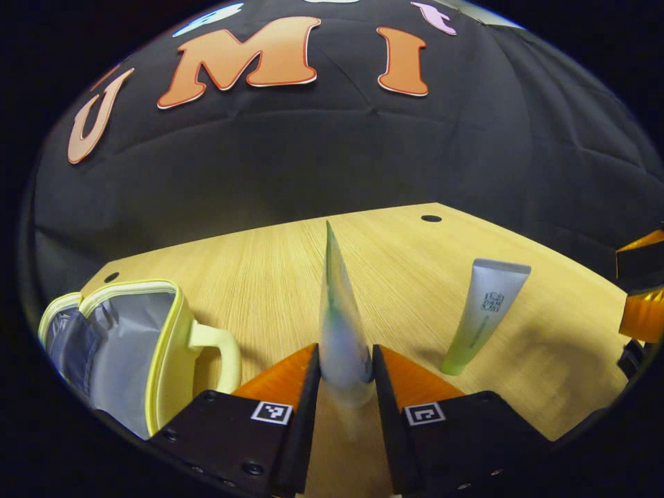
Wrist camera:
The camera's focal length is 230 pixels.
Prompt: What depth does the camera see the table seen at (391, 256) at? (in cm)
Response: Approximately 34.5 cm.

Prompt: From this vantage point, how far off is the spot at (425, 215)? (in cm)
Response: Approximately 52.9 cm.

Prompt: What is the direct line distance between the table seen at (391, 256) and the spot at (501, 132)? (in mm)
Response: Approximately 740 mm.

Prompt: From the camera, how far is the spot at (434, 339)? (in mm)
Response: Approximately 182 mm.

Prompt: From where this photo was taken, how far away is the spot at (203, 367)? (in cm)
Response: Approximately 16.7 cm.

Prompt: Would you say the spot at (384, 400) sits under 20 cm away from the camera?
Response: Yep.

